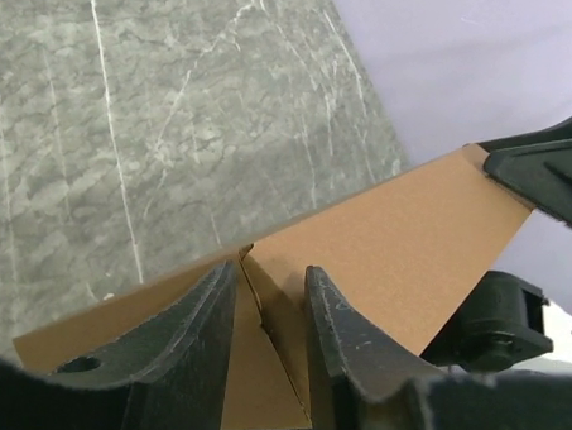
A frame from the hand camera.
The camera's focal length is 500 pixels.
Query: Say the depth of the spot at pixel (553, 381). Give it in cm. Round it.
Result: 3 centimeters
Query: Say the depth of the spot at pixel (335, 41). Give it in cm. Round it.
Result: 66 centimeters
Query: Say the depth of the spot at pixel (519, 123). Give it in cm. Round it.
Result: 66 centimeters
Query: Say the depth of the spot at pixel (217, 186). Give it in cm. Round it.
Result: 41 centimeters
Query: Say the depth of the spot at pixel (490, 96). Give it in cm. Round it.
Result: 67 centimeters
Query: Say the depth of the spot at pixel (106, 41). Give it in cm. Round it.
Result: 37 centimeters
Query: distance from the spot at pixel (364, 196) to the spot at pixel (519, 123)? Give it in cm. Round it.
Result: 54 centimeters
Query: what depth is the spot at pixel (364, 196) at
Give it in cm. Round it.
Result: 21 centimeters
